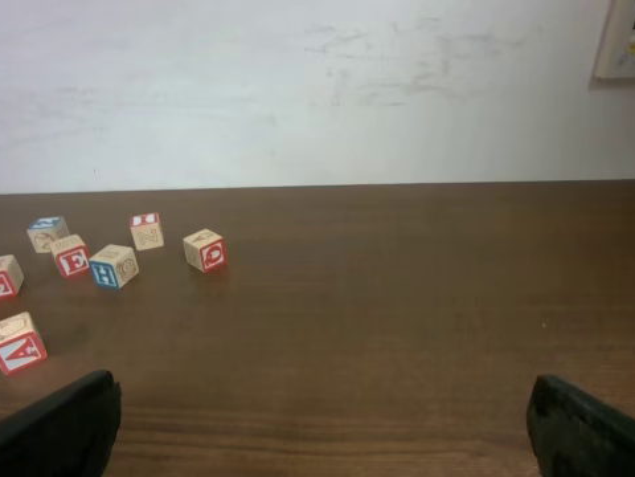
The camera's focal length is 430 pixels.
Looking at this photo, is pixel (405, 260) or pixel (84, 64) farther from where the picture was taken? Use a full sentence. Looking at pixel (405, 260) and pixel (84, 64), the one further back is pixel (84, 64).
Looking at this photo, is pixel (345, 388) or pixel (386, 196) farther from where the picture was taken? Use a full sentence. Looking at pixel (345, 388) and pixel (386, 196), the one further back is pixel (386, 196).
Looking at this photo, is pixel (345, 357) or pixel (605, 228) farther from where the picture was taken? Use a full sentence. Looking at pixel (345, 357) and pixel (605, 228), the one further back is pixel (605, 228).
Estimate how far from the lens pixel (437, 274) is. Use a full sentence. In camera coordinates, pixel (437, 274) has a depth of 426 millimetres.
